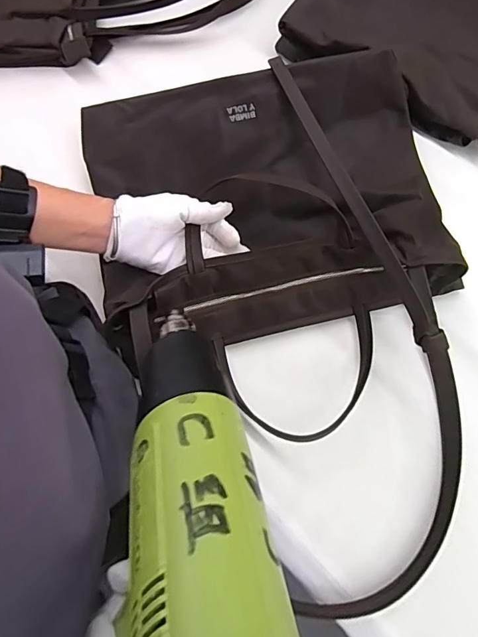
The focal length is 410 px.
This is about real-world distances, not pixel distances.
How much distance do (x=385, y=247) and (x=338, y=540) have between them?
0.274 meters

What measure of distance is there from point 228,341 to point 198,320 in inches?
1.59

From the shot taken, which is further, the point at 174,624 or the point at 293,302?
the point at 293,302

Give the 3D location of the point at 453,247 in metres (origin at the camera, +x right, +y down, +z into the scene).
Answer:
(0.208, -0.072, 0.374)

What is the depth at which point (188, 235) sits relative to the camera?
433 mm

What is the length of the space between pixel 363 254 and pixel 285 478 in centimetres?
22.9

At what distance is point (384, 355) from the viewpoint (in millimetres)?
437

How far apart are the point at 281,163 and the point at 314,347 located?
20.8cm

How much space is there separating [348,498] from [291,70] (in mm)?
445

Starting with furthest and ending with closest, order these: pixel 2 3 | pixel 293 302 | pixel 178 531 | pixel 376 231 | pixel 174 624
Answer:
pixel 2 3 > pixel 293 302 > pixel 376 231 > pixel 178 531 > pixel 174 624

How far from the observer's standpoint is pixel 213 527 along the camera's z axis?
0.230m

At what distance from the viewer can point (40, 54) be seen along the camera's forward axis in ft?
1.640

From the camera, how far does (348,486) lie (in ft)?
1.457

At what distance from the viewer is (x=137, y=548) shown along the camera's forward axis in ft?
0.793

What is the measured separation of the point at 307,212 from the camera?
0.452 meters

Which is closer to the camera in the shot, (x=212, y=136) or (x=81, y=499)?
(x=81, y=499)

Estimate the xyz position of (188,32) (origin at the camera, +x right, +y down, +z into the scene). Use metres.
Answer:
(-0.072, -0.399, 0.499)

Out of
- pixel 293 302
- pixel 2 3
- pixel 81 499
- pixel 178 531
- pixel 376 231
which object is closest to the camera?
pixel 178 531

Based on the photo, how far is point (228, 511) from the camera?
237mm

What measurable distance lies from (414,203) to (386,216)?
0.036 m

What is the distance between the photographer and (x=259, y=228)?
0.464m

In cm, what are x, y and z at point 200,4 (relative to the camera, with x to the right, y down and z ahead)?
(-5.5, -43.6, 48.7)

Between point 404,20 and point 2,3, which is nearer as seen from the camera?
point 404,20
